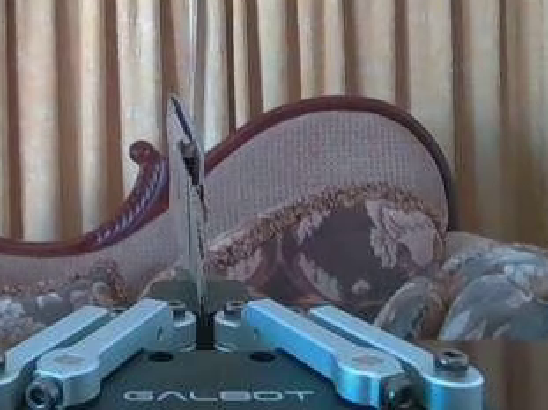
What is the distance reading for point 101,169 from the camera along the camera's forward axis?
7.559 feet

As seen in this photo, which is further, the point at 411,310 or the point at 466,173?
the point at 466,173

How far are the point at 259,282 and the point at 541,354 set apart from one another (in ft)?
3.163

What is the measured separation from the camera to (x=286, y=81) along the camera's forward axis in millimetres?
2396

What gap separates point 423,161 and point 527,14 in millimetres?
935

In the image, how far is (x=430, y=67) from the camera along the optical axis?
241.7 cm

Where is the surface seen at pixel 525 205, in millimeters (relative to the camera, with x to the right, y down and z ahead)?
(838, -8, 2497)

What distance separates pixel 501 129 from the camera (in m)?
2.474

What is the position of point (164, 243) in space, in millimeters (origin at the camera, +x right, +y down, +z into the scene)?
(-280, 99, 1769)

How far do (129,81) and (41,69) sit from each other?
0.997 ft

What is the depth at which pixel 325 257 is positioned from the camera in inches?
61.97

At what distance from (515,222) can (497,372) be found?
2011 millimetres

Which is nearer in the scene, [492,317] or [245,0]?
[492,317]

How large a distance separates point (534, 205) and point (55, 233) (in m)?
1.616

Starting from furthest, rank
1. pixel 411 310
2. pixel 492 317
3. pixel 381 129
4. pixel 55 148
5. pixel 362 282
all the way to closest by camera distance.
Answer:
1. pixel 55 148
2. pixel 381 129
3. pixel 362 282
4. pixel 411 310
5. pixel 492 317

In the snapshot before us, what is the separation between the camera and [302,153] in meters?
1.794

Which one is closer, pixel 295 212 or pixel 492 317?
pixel 492 317

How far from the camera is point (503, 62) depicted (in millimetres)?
2456

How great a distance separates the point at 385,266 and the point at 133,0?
4.165 ft

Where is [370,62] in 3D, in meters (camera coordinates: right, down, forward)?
(0.329, -0.494, 2.415)

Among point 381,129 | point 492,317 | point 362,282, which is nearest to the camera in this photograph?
point 492,317

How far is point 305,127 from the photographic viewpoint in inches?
71.48

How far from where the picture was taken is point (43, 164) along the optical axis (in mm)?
2259
